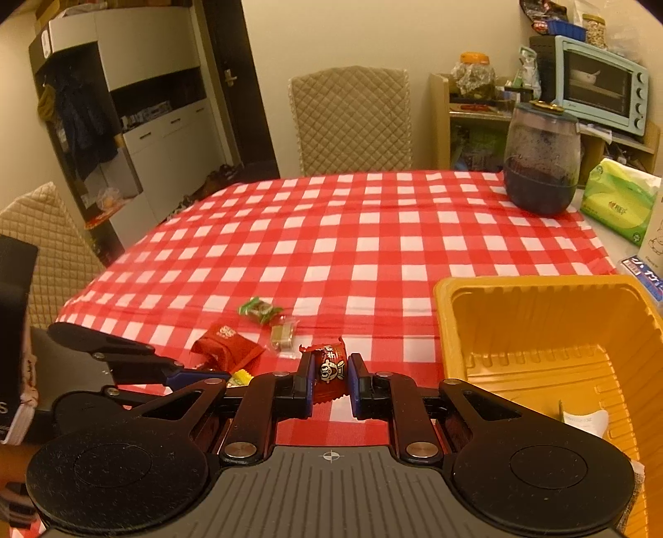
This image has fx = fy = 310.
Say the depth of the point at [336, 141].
1.05 m
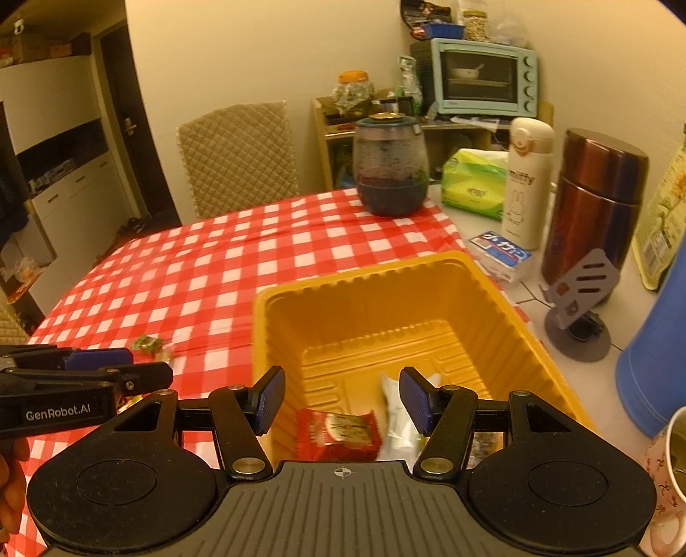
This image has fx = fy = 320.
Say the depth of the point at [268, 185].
1.14 m
